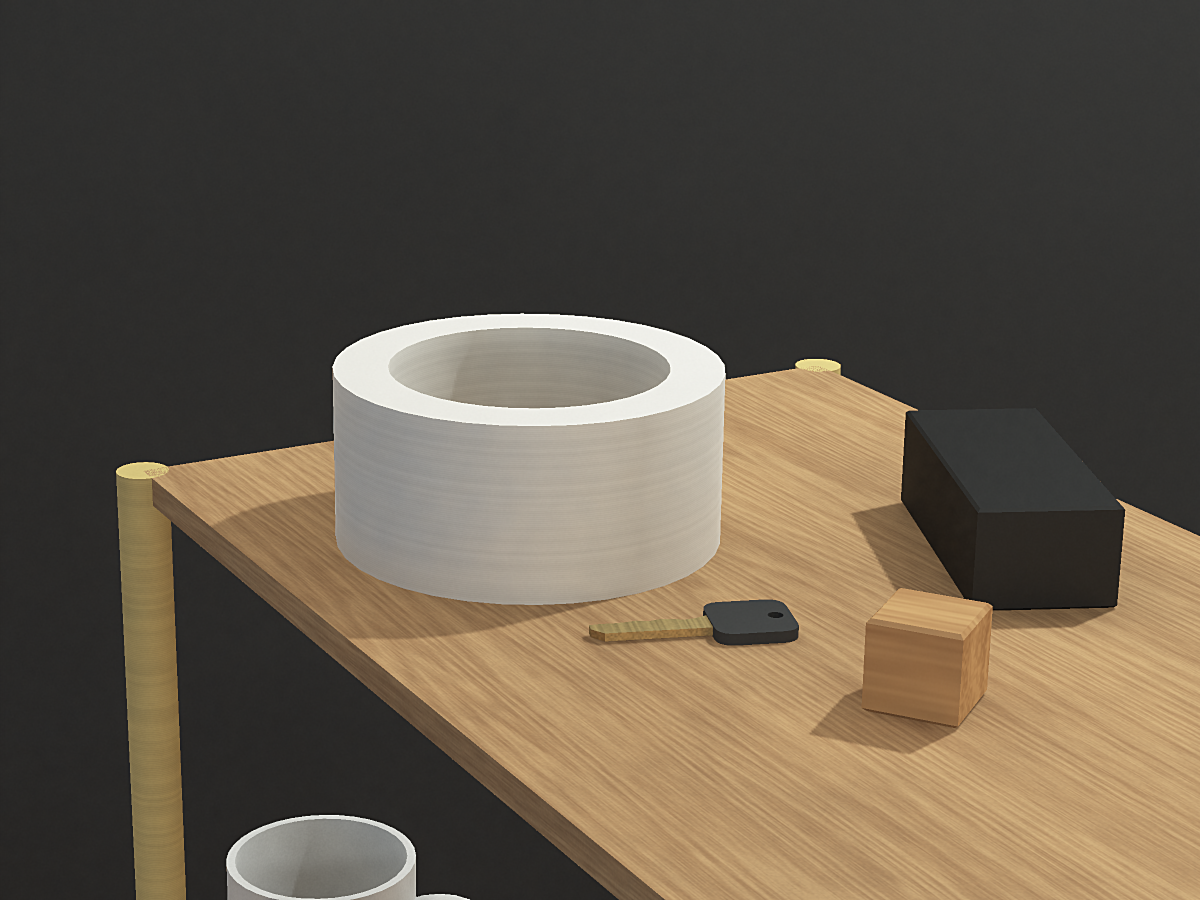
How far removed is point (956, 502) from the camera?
66.7cm

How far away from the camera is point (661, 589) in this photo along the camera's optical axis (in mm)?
665

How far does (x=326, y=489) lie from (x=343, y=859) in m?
0.242

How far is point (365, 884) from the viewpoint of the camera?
0.935 m

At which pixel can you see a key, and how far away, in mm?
(716, 623), 636 mm

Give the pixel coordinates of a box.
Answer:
(1011, 509)

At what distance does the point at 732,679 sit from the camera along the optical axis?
2.004 ft

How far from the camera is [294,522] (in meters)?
0.709

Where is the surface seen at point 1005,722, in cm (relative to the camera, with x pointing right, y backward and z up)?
(9.3, -59.0, -6.3)

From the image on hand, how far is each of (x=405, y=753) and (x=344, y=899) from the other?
435mm

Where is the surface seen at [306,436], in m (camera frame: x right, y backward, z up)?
(-0.144, -1.252, 0.007)

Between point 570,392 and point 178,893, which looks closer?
point 570,392

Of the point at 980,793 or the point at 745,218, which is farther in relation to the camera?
the point at 745,218

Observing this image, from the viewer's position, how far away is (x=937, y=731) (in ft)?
1.917

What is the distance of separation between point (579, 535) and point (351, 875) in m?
0.327

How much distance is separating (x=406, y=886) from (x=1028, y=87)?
524 mm

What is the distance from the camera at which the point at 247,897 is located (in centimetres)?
87.9

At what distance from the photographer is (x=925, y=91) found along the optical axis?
1.205 m
